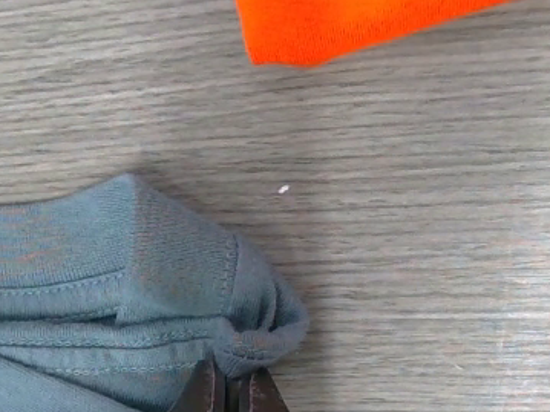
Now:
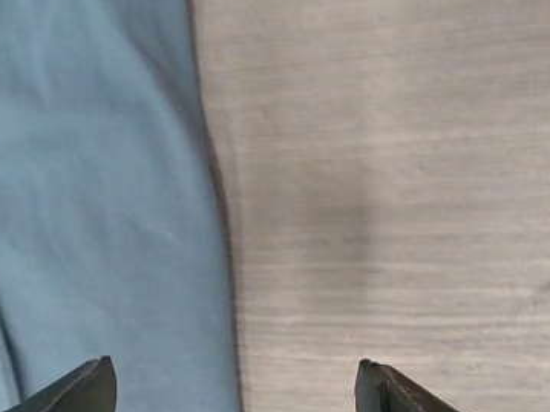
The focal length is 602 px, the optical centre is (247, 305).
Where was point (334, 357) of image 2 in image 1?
out of view
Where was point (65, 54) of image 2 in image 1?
out of view
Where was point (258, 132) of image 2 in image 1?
out of view
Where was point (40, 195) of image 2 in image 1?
out of view
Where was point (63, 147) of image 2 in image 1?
out of view
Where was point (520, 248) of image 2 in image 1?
out of view
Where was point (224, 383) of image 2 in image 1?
out of view
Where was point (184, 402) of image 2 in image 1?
out of view
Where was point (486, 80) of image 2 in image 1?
out of view
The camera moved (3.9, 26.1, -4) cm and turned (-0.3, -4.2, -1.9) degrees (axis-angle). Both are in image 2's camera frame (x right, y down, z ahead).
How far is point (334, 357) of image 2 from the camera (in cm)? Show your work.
Match in image 1: out of view, so can't triangulate
Depth by eye ≈ 24.4 cm
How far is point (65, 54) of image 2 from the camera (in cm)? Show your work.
Match in image 1: out of view, so can't triangulate
Depth by eye ≈ 23.4 cm
